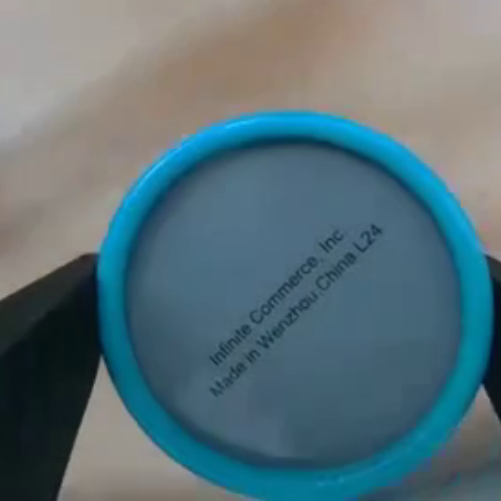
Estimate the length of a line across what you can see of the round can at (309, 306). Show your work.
Physical span ≈ 6.2 cm
Edges: (100, 306), (492, 306)
Span in the image = 492 - 100 = 392 px
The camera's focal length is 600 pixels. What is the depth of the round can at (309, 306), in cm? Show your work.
Depth = focal length * physical span / span in the image = 600 * 6.2 / 392 = 9.5 cm
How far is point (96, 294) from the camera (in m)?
0.096
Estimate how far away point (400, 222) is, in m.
0.095
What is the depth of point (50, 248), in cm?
21.4
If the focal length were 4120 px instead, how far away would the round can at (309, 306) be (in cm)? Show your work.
Depth = focal length * physical span / span in the image = 4120 * 6.2 / 392 = 65.2 cm
